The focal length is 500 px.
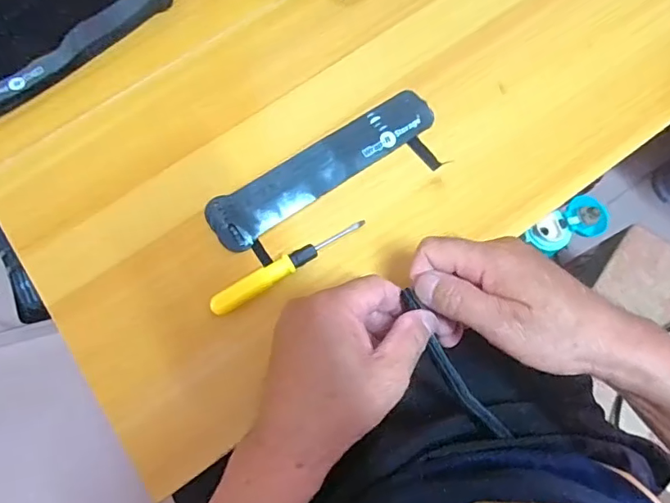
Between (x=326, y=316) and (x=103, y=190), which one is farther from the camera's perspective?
(x=103, y=190)

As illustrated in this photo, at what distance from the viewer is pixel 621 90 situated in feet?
1.420

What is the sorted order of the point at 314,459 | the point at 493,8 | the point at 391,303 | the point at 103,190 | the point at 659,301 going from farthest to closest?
the point at 659,301 > the point at 493,8 > the point at 103,190 > the point at 391,303 > the point at 314,459

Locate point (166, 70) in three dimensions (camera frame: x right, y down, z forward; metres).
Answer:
(-0.141, -0.152, 0.421)

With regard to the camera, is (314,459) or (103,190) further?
(103,190)

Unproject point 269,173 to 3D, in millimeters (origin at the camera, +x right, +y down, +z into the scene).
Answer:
(-54, -64, 415)

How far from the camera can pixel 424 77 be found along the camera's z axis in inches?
16.89

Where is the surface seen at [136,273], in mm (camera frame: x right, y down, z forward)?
(-149, 16, 377)

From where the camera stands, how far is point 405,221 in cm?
39.9

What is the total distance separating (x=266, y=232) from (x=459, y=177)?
0.162 metres

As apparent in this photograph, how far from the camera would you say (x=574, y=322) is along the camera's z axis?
0.900 ft

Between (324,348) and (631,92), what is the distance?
35.7 centimetres

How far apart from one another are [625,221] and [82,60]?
94.0 centimetres

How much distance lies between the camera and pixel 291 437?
264mm

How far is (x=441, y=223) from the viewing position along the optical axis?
1.304ft

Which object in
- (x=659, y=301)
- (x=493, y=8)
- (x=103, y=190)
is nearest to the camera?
(x=103, y=190)

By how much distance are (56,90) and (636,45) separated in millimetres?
502

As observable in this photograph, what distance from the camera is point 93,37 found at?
436 millimetres

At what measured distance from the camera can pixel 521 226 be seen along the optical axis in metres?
0.397

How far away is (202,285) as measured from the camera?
38.3 centimetres

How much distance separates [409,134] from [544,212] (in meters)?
0.125

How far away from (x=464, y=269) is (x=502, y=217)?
114 millimetres

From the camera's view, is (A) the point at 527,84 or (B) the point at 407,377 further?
(A) the point at 527,84
